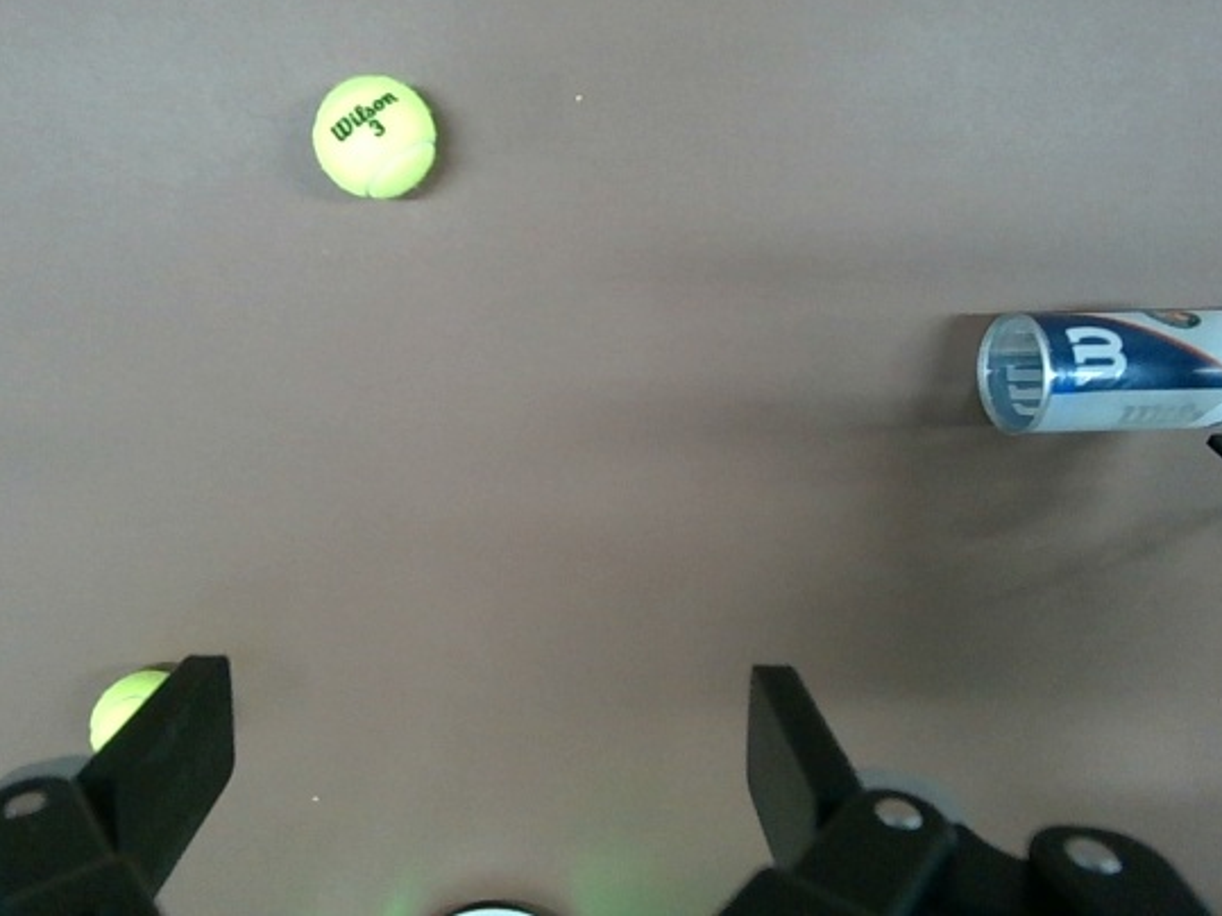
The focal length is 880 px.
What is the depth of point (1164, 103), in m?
0.547
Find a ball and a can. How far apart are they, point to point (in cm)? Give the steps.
Ball: at (375, 134), depth: about 47.7 cm
Can: at (1055, 370), depth: about 51.1 cm
Gap across the image: about 41.1 cm
Depth gap = 51.1 - 47.7 = 3.4 cm
Distance = sqrt(gap across the image^2 + depth gap^2) = sqrt(41.1^2 + 3.4^2) = 41.2 cm
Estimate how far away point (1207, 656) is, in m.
0.642
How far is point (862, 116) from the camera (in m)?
0.544
